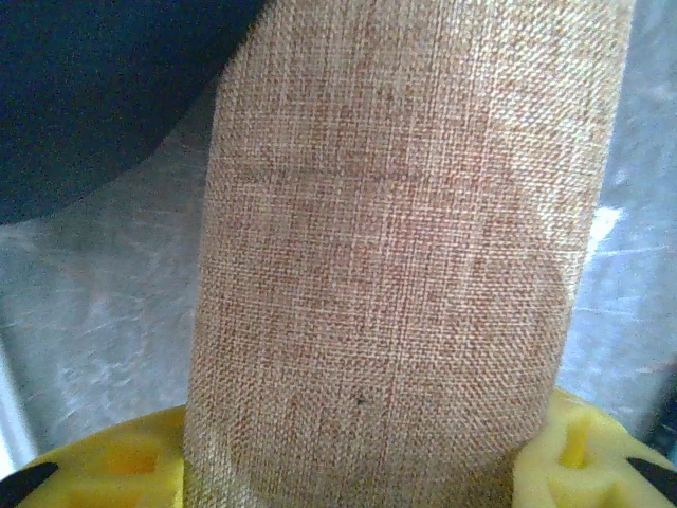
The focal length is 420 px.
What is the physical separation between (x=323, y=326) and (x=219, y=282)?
0.018 meters

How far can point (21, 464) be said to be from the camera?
0.121 metres

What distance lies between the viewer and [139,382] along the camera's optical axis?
12.1 centimetres

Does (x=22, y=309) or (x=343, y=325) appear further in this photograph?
(x=22, y=309)

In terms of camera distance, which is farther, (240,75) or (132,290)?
(132,290)

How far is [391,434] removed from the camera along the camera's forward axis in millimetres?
63

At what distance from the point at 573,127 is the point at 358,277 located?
39 millimetres

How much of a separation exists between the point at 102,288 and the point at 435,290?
0.331 feet

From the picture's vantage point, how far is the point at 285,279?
6.2 centimetres

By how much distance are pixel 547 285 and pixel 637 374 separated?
7.2cm

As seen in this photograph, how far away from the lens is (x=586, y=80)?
6.0cm

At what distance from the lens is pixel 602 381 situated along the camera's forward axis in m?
0.110

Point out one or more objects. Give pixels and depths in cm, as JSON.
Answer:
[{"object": "tan burlap pouch", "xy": [391, 265], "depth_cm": 6.0}]

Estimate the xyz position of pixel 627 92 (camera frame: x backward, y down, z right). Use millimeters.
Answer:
(-103, -40, 73)

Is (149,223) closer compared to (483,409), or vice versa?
(483,409)

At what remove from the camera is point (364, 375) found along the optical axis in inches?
2.44

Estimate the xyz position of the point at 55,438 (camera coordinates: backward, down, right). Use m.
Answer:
(-0.125, 0.056, -0.084)

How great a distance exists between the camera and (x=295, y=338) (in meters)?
0.062
